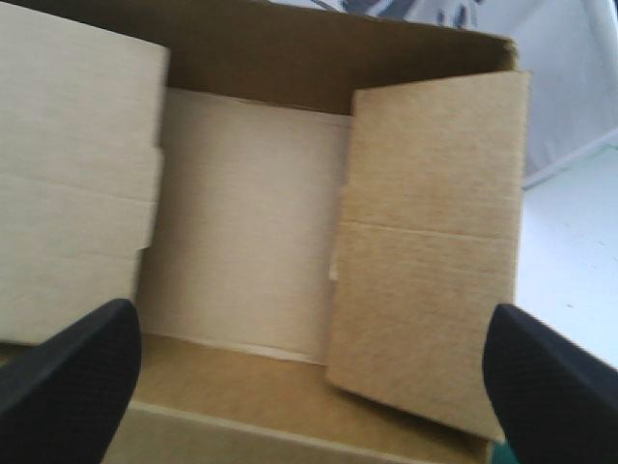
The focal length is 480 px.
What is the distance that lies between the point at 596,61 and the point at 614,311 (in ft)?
0.672

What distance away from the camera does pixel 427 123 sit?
0.249 meters

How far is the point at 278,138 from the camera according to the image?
0.348m

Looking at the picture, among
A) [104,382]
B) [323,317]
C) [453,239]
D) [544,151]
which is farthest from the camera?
[544,151]

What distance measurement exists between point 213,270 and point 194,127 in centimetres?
10.6

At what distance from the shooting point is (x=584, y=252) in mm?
410

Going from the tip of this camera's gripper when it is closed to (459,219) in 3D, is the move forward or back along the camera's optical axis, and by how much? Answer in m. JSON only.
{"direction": "forward", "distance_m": 0.107}

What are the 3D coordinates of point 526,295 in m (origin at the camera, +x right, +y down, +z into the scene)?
(0.182, 0.071, 0.400)

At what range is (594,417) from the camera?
0.080 m

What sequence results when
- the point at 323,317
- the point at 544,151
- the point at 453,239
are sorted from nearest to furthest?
the point at 453,239, the point at 323,317, the point at 544,151

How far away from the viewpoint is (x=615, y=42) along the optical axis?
1.068 ft

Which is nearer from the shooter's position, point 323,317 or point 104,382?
point 104,382

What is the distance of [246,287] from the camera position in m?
0.332

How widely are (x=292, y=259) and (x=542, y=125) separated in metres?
0.224

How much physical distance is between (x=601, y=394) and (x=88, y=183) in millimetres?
235

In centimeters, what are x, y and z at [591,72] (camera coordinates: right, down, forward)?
(20.2, -9.7, 34.2)

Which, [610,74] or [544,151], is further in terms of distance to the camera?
[544,151]

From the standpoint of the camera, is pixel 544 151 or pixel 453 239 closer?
pixel 453 239

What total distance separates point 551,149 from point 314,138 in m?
0.188

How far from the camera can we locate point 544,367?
0.096 meters

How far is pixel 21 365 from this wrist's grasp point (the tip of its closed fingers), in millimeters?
64

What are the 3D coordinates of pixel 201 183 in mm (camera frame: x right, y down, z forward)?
(-77, -19, 344)

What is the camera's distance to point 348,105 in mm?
335

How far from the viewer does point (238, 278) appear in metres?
0.333

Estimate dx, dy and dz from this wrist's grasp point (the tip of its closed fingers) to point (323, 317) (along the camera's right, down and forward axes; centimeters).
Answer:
(1.0, 4.2, 20.5)

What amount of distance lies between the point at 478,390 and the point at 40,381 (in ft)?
0.600

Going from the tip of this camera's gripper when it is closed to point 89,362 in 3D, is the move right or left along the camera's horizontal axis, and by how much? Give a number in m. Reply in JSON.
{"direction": "left", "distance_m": 0.045}
